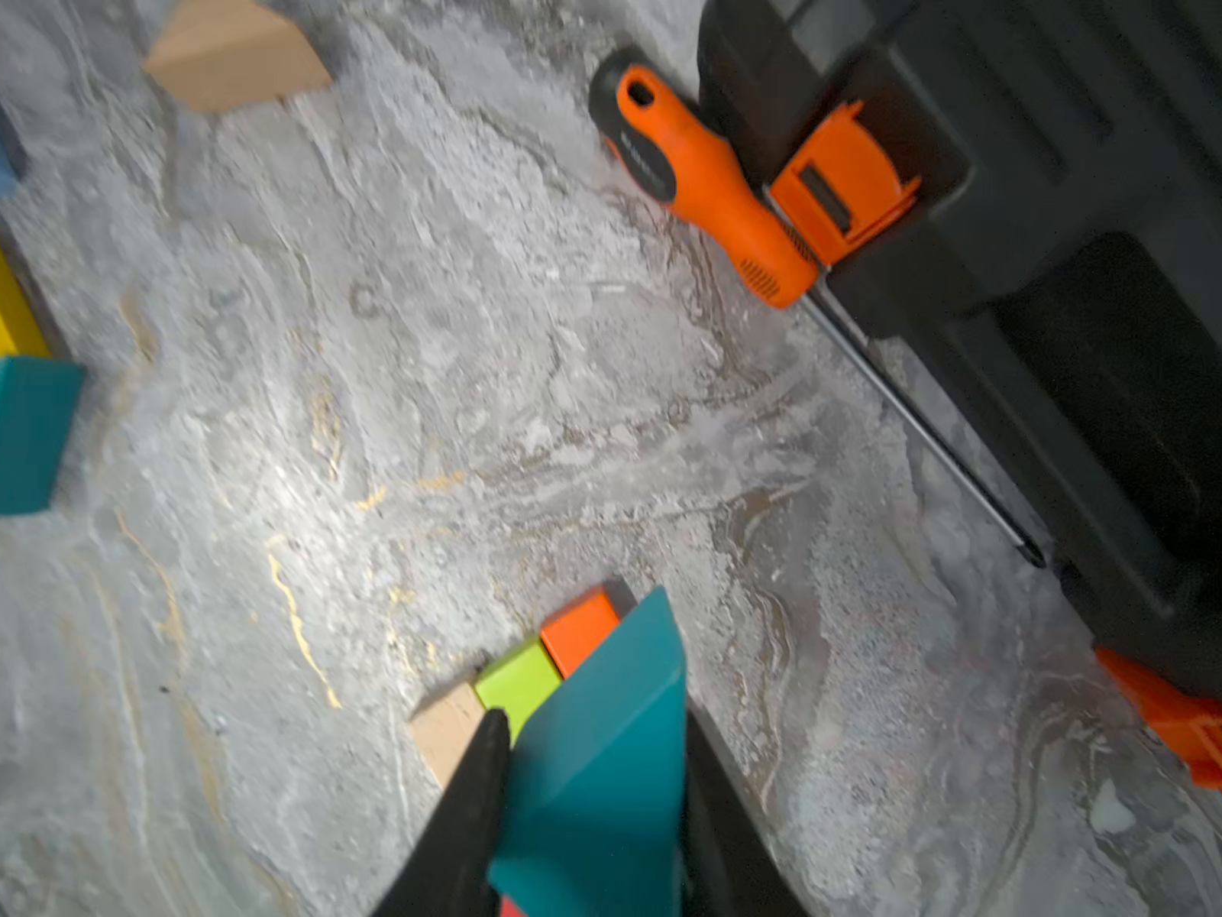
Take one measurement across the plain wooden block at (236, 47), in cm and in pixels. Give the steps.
Actual size ≈ 5.7 cm
Endpoints: (144, 69), (301, 33)
Apparent size = sqrt((301 - 144)^2 + (69 - 33)^2) = 161 px
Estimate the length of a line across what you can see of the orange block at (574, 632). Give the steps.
Actual size ≈ 3.0 cm
Endpoints: (550, 656), (609, 601)
Apparent size = sqrt((609 - 550)^2 + (656 - 601)^2) = 81 px
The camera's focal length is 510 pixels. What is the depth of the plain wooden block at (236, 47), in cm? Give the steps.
Distance from the camera = focal length * actual size / apparent size = 510 * 5.7 / 161 = 18.1 cm
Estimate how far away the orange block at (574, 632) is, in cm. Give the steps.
Distance from the camera = focal length * actual size / apparent size = 510 * 3.0 / 81 = 18.9 cm
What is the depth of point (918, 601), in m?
0.218
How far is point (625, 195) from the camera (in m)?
0.215
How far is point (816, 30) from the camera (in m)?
0.144
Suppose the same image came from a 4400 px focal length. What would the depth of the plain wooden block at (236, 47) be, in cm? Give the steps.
Distance from the camera = focal length * actual size / apparent size = 4400 * 5.7 / 161 = 155.8 cm
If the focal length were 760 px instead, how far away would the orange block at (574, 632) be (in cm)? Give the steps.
Distance from the camera = focal length * actual size / apparent size = 760 * 3.0 / 81 = 28.1 cm
